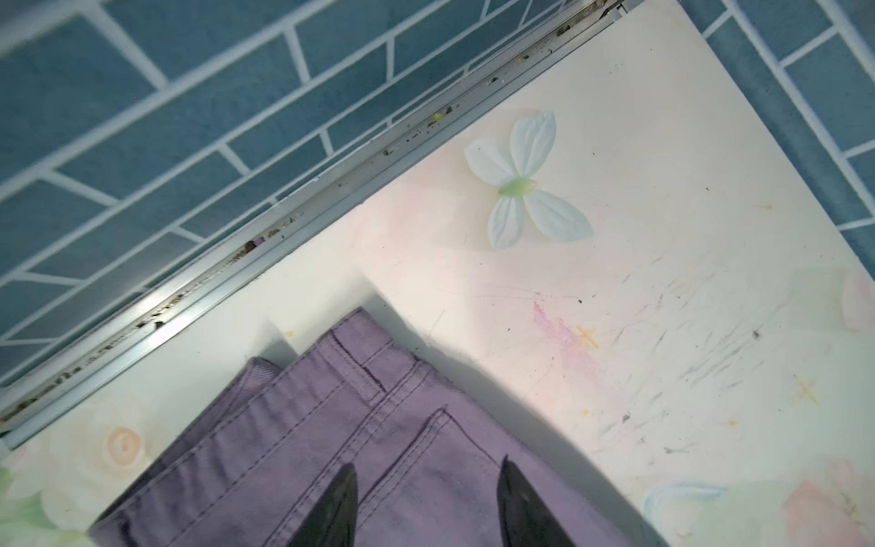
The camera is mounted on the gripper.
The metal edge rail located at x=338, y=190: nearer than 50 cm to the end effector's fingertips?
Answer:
yes
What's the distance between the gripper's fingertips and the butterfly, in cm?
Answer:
The gap is 21.6 cm.
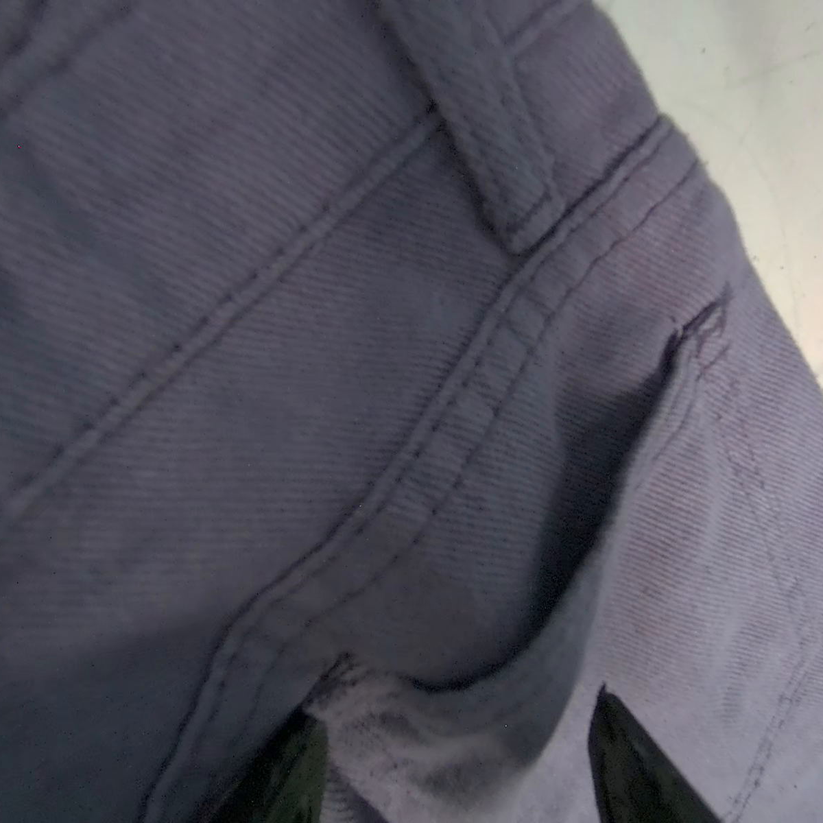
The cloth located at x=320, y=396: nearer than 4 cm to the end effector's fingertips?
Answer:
no
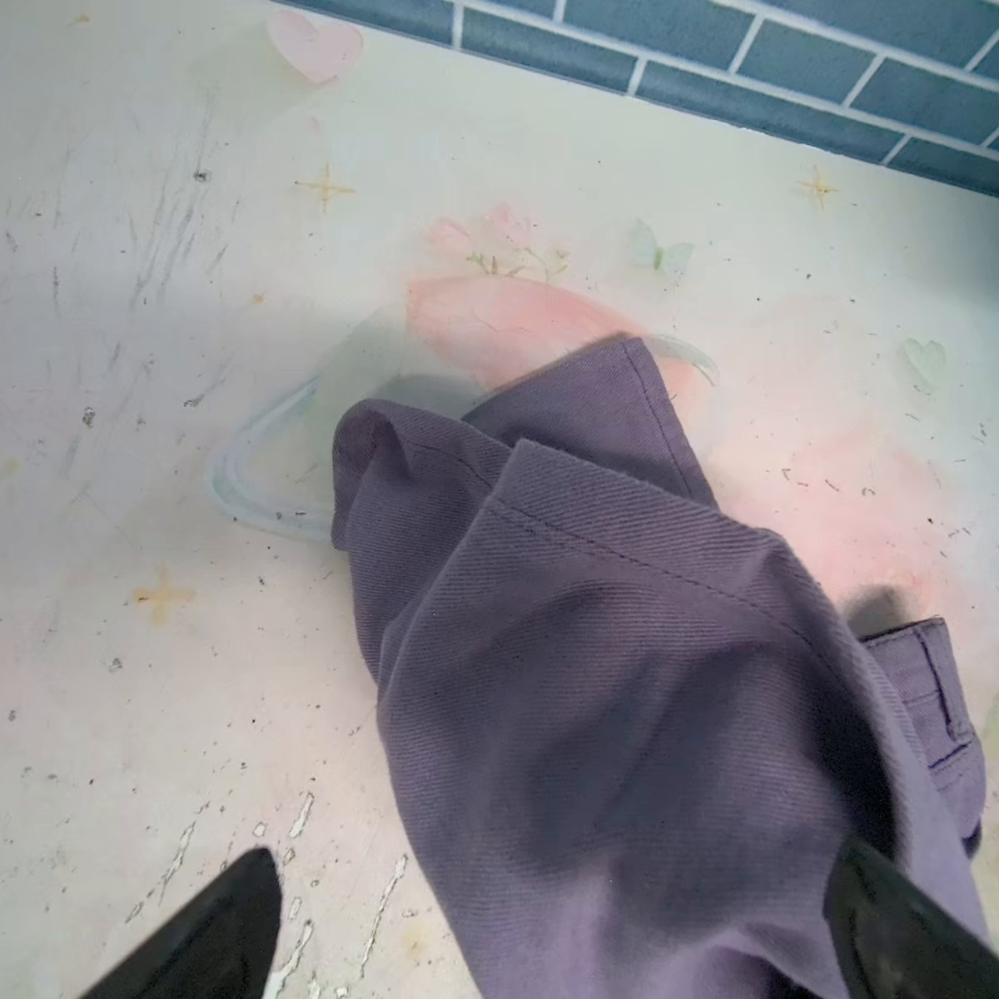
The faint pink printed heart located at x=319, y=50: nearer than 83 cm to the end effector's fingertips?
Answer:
yes
